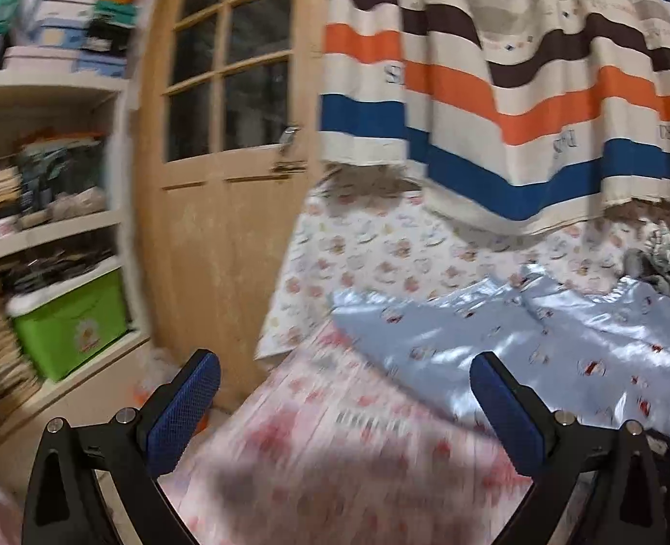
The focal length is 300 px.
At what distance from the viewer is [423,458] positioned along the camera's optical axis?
172 millimetres

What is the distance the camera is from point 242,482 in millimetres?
152

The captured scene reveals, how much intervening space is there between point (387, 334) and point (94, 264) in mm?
910

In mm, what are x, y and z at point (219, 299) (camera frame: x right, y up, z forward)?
(-393, -93, 956)

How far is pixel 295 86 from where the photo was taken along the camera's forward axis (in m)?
0.670

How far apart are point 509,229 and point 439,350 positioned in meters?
0.278

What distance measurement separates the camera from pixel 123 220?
32.56 inches

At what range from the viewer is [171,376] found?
892 mm

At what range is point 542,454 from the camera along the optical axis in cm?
5.1

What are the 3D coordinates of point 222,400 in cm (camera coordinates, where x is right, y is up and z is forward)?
(-47.1, -53.5, 110.0)

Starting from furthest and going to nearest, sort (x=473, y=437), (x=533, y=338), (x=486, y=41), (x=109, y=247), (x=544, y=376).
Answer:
1. (x=109, y=247)
2. (x=486, y=41)
3. (x=533, y=338)
4. (x=544, y=376)
5. (x=473, y=437)

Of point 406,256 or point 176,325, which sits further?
point 176,325

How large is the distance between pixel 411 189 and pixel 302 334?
348 millimetres

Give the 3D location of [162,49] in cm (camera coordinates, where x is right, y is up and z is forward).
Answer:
(-66.8, 83.9, 74.4)

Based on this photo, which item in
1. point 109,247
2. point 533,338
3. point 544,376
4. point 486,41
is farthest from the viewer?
point 109,247

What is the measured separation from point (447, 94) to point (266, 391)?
481mm

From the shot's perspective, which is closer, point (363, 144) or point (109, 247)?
point (363, 144)

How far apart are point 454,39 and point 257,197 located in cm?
64.6

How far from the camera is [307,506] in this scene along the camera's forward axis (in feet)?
0.454

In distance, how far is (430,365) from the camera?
0.279 m

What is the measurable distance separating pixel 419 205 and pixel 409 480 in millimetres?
454

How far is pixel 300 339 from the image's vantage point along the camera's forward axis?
565mm

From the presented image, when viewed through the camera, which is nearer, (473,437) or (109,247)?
(473,437)
